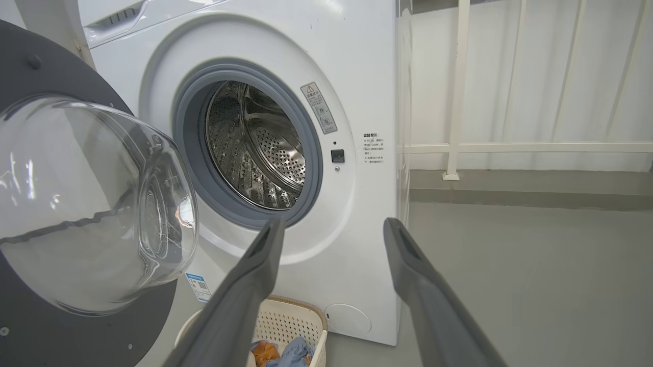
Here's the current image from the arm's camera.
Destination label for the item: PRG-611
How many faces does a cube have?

Six faces

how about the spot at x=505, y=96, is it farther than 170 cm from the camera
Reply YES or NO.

NO

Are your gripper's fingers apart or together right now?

My gripper is open, with its two fingers apart.

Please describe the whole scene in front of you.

A white front-loading washing machine stands with its round glass door swung open, showing a metal drum. Below it is a light-coloured basket holding some orange and blue cloth. To the right are a grey floor and a white railing in front of a pale wall.

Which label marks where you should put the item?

PRG-611

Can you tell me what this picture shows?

It shows a white front-loading washing machine with its door open, seen past my two gripper fingers.

